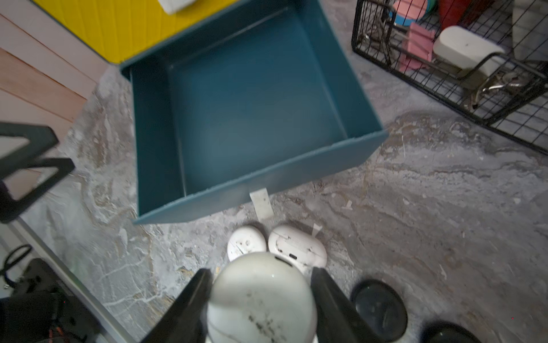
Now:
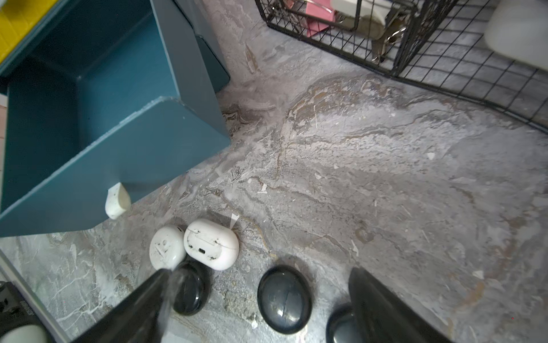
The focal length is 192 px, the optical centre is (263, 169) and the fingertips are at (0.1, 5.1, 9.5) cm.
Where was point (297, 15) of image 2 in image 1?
[397, 51]
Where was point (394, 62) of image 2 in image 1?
[495, 114]
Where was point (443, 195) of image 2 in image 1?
[528, 236]
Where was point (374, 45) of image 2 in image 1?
[466, 92]
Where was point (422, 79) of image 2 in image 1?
[514, 132]
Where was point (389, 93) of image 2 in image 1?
[478, 138]
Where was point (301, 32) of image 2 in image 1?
[391, 65]
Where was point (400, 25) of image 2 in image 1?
[495, 82]
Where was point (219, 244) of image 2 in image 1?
[312, 253]
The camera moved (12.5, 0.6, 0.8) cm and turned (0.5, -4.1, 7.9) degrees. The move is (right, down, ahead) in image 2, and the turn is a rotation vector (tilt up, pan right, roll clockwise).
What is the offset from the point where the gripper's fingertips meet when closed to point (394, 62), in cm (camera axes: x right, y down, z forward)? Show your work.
Match in image 1: (495, 114)
Lens distortion: small
With the camera's turn undone = (495, 114) rotated by (-0.5, 4.1, -7.9) degrees = (520, 75)
Parallax in x = 520 - 394 = 126 px
Pixels from centre = 520 - 263 = 257 px
Depth = (focal length × move right - pixels from centre × move ahead) / parallax = (192 × 12.5 - 257 × 0.8) / 126 = (2400 - 205.6) / 126 = 2194.4 / 126 = 17.4 cm
Right of the camera ≈ 12.0 cm
Down from the camera ≈ -9.0 cm
From the fingertips = (right, down, depth) - fingertips = (12.0, -9.0, 17.4) - (0.1, 5.1, 9.5) = (11.9, -14.1, 7.9) cm
Between the fingers? no
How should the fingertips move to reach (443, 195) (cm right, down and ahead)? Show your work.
Match in image 1: (528, 236)
Lens distortion: small
With the camera's turn undone = (528, 236) rotated by (-0.5, 4.1, -7.9) degrees = (581, 203)
Parallax in x = 581 - 443 = 138 px
Pixels from centre = 581 - 263 = 318 px
Depth = (focal length × move right - pixels from centre × move ahead) / parallax = (192 × 12.5 - 318 × 0.8) / 138 = (2400 - 254.4) / 138 = 2145.6 / 138 = 15.5 cm
Right of the camera ≈ 14.7 cm
Down from the camera ≈ 2.0 cm
From the fingertips = (right, down, depth) - fingertips = (14.7, 2.0, 15.5) - (0.1, 5.1, 9.5) = (14.6, -3.1, 6.0) cm
Between the fingers? no
